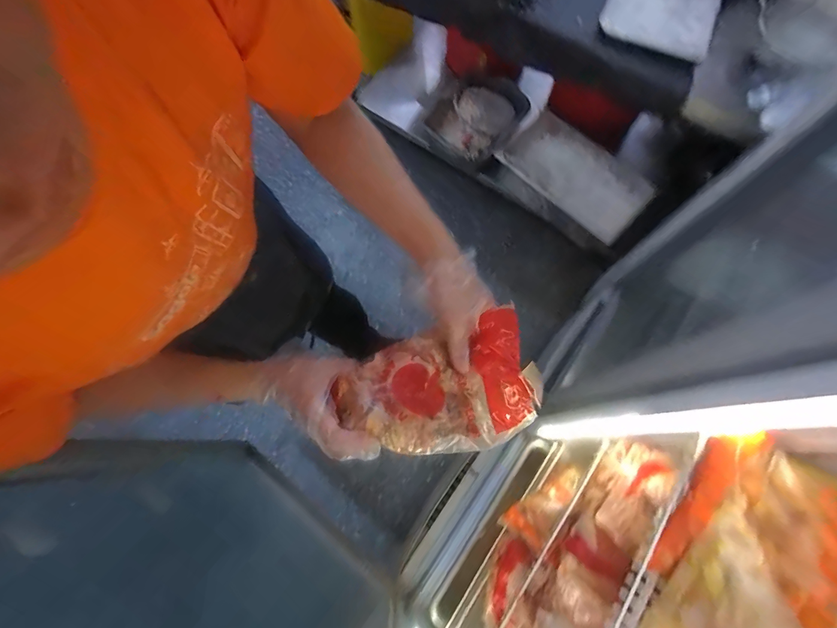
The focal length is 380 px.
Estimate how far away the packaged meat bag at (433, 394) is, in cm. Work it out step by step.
Edges: (350, 428), (532, 363)
Physical size ≈ 22.1 cm
Size in the image = √((532 − 350)² + (428 − 363)²) = 193 px
Depth = focal length × physical size / size in the image = 380 × 22.1 / 193 = 43.5 cm
